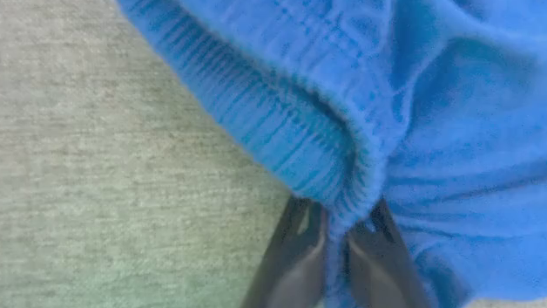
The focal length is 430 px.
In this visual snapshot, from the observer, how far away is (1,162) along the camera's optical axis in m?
0.094

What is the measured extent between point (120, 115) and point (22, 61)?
2.3 centimetres

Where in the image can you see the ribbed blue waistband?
(254, 103)

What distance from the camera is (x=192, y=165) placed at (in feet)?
0.308

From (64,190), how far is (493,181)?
9.6 cm

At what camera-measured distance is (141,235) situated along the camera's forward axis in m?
0.094

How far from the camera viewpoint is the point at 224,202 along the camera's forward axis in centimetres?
9.4

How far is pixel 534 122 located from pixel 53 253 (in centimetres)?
11.2

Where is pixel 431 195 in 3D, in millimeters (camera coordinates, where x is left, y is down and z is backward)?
(-36, 9, -96)

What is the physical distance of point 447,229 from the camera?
9.6 centimetres

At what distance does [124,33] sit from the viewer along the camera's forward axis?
0.310 ft

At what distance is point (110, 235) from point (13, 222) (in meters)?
0.020

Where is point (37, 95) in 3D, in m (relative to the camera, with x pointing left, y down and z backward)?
(0.049, -0.012, -0.094)

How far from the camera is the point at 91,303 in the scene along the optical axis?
9.4cm

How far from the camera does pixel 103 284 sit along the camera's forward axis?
0.094 meters
